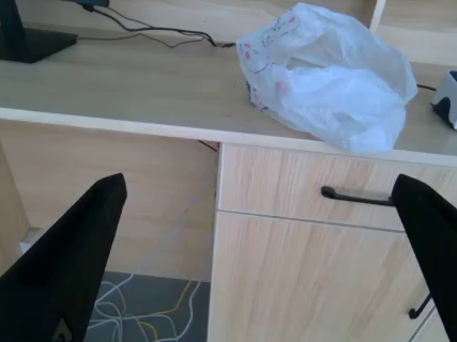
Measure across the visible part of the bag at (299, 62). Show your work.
Real span: about 25.6 cm
Endpoints: (240, 38), (404, 106)
Span in pixels = sqrt((404 - 240)^2 + (106 - 38)^2) = 178 px
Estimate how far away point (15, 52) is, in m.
0.669
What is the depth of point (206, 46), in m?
0.835
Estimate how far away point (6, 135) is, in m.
1.054
